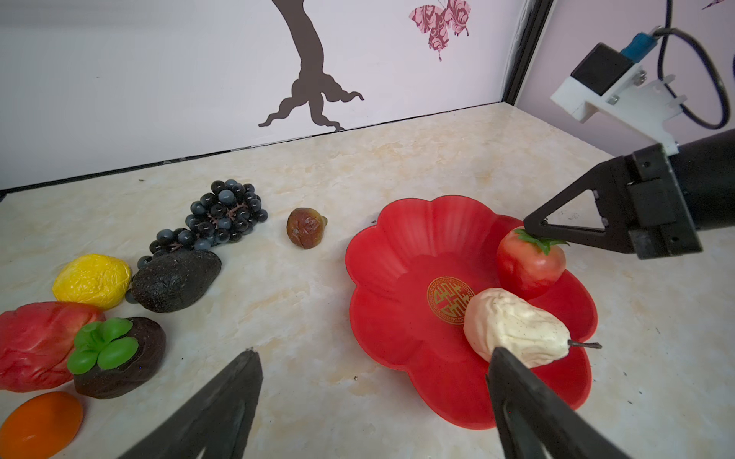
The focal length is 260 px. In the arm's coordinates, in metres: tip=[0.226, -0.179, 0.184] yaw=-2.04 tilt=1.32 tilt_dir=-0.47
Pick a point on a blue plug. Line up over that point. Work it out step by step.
Blue plug: pixel (638, 41)
Where the gripper would land: (366, 455)
Gap right in the image ≈ 0.199 m
Gap up in the image ≈ 0.189 m
Image right, in the arm's axes = (cos(yaw), sin(yaw)) = (cos(-2.04), sin(-2.04)) = (-0.452, -0.892)
Image up, in the arm's axes = (-sin(yaw), cos(yaw)) = (0.892, -0.452)
Move = gap right × image right + gap up × image up = 0.199 × (-0.452, -0.892) + 0.189 × (0.892, -0.452) = (0.079, -0.263) m
Target = tip + move = (0.226, -0.179) + (0.079, -0.263) = (0.305, -0.442) m
Length of the move = √(0.079² + (-0.263)²) = 0.275 m
Lined up to begin with (within 0.02 m)? 0.275 ≥ 0.02, so no
